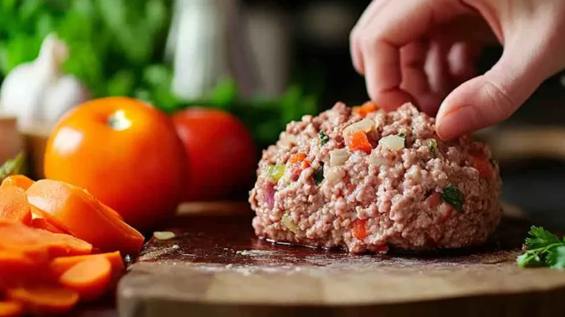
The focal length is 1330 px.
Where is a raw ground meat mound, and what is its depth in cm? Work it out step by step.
Position in the image: (375, 184)
Endpoints: (257, 180), (500, 188)
Apparent span = sqrt((500 - 257)^2 + (188 - 180)^2) = 243 px
Actual span: about 12.3 cm
Depth = focal length * actual span / apparent span = 1330 * 12.3 / 243 = 67.3 cm
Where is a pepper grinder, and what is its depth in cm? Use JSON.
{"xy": [207, 0], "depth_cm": 101.6}
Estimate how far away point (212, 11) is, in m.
1.016
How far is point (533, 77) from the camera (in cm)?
69.2
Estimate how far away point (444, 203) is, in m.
0.657
